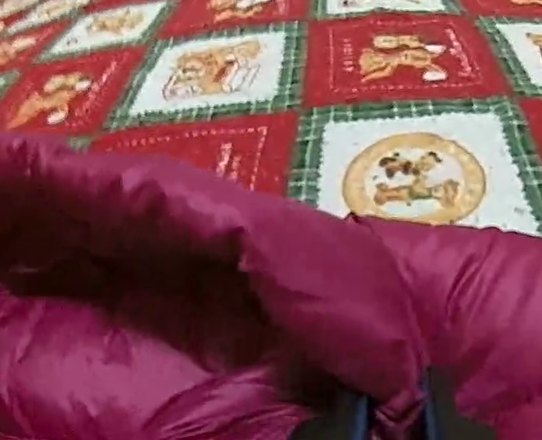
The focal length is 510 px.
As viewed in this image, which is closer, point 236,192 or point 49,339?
point 236,192

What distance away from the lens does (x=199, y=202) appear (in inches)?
4.22

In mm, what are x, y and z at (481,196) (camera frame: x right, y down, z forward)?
(73, -9, 164)

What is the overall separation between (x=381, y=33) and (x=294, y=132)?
0.100 meters

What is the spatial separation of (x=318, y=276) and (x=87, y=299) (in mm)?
74

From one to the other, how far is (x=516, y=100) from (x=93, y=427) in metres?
0.206

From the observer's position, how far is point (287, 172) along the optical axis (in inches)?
7.50

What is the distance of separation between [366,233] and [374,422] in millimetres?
43

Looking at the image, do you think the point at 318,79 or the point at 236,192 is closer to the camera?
the point at 236,192

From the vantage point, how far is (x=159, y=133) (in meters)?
0.225

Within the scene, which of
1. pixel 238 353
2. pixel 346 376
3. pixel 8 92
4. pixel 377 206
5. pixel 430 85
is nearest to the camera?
pixel 346 376

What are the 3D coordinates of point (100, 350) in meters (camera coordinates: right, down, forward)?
(-0.047, 0.033, 0.127)

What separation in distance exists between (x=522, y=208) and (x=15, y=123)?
262mm

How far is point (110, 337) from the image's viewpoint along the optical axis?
129 mm

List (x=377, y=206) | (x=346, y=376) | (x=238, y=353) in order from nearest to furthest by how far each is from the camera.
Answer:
1. (x=346, y=376)
2. (x=238, y=353)
3. (x=377, y=206)

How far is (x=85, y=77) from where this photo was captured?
11.12 inches

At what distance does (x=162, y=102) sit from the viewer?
244mm

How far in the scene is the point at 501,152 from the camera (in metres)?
0.178

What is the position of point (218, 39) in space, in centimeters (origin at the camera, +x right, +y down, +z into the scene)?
(-3.5, -10.6, 28.6)

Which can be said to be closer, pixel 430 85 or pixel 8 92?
pixel 430 85

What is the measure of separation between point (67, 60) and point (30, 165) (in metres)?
0.232

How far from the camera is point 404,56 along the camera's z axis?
9.44 inches

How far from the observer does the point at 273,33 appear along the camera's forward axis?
281mm
